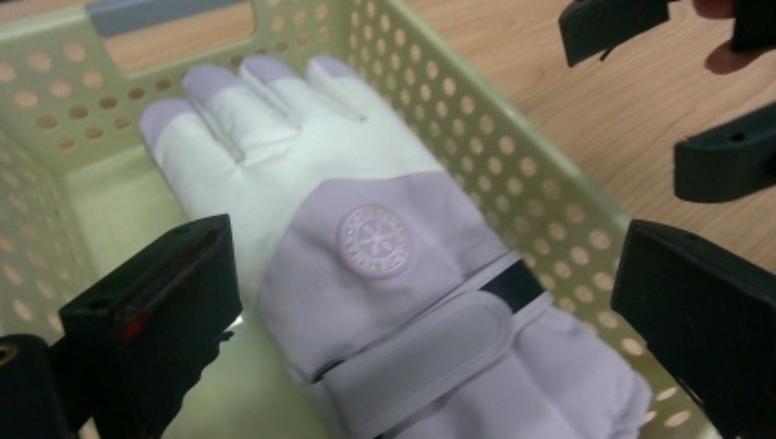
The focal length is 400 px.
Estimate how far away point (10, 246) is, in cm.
14.9
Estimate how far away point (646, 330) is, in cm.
8.1
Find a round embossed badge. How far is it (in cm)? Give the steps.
Pixel: (372, 233)
Opposite edges: (337, 241), (409, 241)
Apparent size = 409 − 337 = 72 px
Actual size ≈ 2.8 cm
Depth = focal length × actual size / apparent size = 400 × 2.8 / 72 = 15.6 cm
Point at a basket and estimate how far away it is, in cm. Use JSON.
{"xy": [86, 202], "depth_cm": 22.4}
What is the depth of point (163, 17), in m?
0.212
